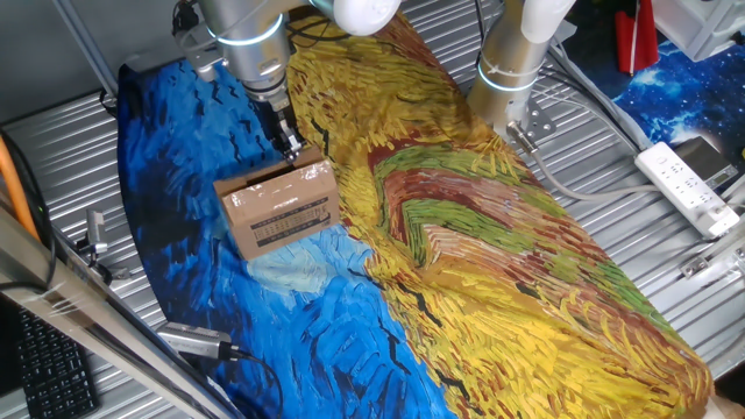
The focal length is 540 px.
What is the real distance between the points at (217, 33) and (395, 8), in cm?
23.1
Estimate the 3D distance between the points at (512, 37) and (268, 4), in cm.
50.6
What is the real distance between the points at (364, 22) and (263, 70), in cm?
17.6
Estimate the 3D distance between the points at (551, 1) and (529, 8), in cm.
3.6
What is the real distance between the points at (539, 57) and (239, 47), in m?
0.598
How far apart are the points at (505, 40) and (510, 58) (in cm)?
4.0
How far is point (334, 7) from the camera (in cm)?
62.7
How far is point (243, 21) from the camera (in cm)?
66.4
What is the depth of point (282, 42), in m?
0.735
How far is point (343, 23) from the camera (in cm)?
63.7
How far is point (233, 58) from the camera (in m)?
0.722
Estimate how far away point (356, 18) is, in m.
0.629
